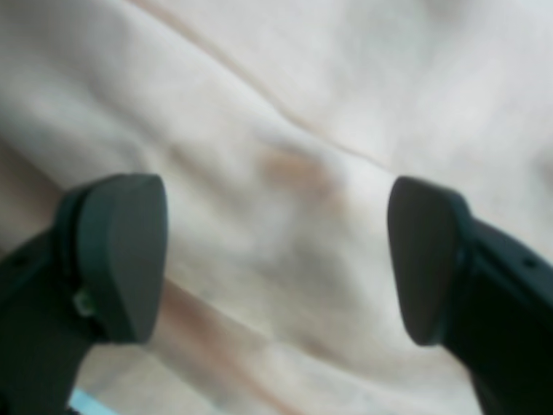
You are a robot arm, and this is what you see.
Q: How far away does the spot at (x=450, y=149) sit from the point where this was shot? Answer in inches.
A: Approximately 5.8 in.
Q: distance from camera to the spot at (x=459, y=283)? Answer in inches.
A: Close to 3.0 in.
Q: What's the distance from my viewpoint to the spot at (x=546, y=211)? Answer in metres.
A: 0.152 m or so.
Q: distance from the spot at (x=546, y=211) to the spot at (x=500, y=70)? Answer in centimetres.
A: Best guess: 5.6 cm.
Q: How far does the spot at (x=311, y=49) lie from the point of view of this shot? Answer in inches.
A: It's about 5.4 in away.
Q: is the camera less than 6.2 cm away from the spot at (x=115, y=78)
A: no
